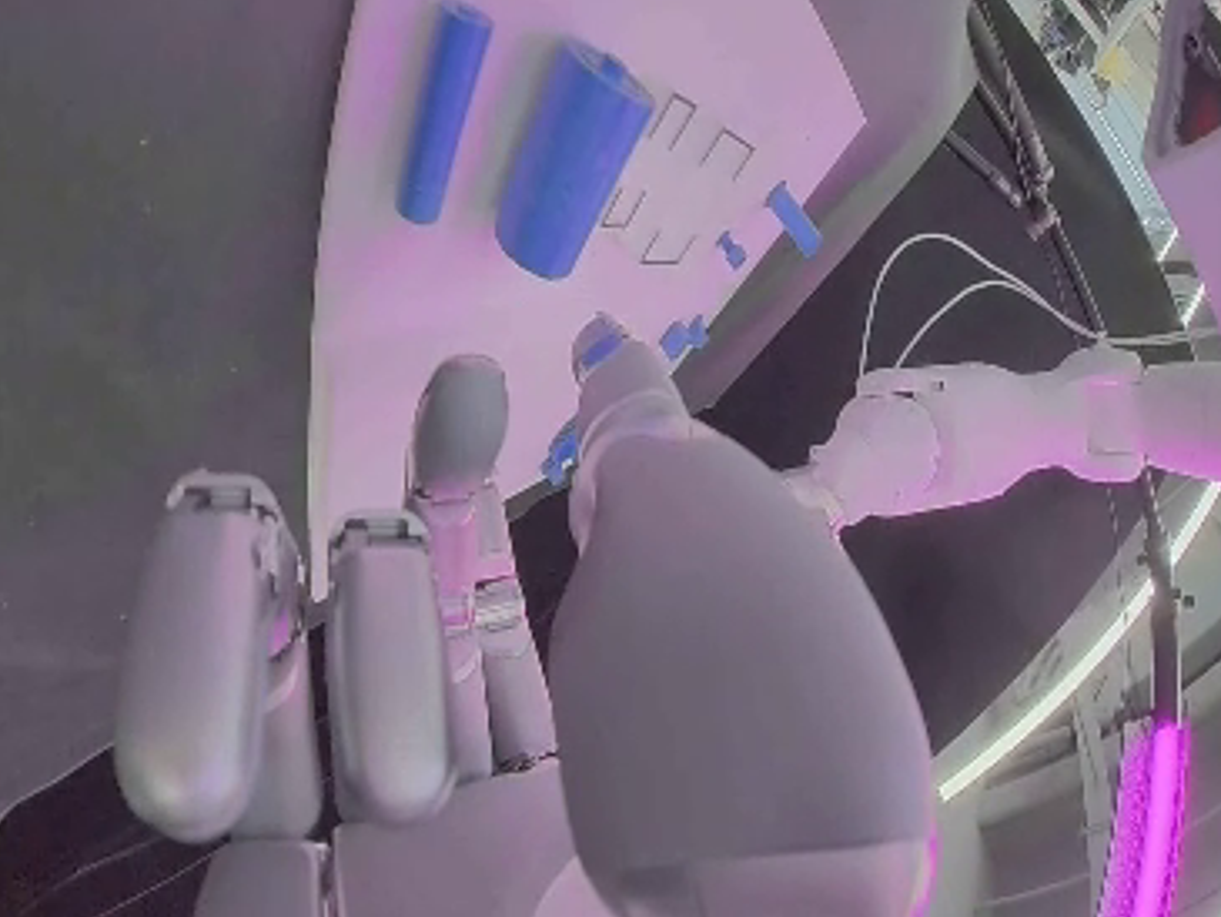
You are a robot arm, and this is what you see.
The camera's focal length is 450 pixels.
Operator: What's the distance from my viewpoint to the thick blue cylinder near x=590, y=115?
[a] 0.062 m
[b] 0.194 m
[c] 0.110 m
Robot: [c] 0.110 m
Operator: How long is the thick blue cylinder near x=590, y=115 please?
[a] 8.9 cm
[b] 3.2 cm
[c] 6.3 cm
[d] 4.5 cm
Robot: [c] 6.3 cm
